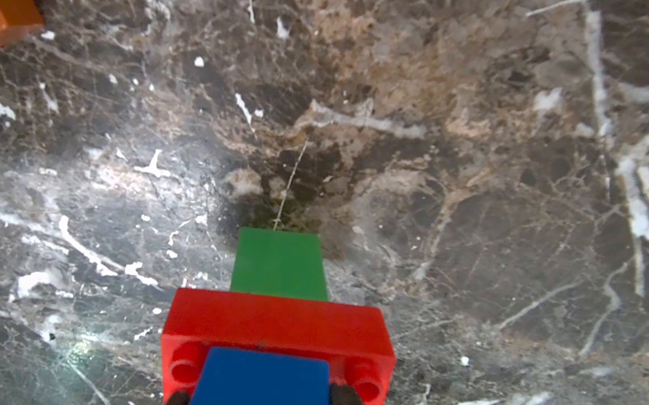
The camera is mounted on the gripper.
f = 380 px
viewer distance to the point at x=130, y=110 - 5 in
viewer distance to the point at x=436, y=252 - 6 in
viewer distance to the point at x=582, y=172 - 6 in
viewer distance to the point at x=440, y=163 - 6 in
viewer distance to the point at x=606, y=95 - 6 in
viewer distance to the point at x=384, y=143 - 6 in
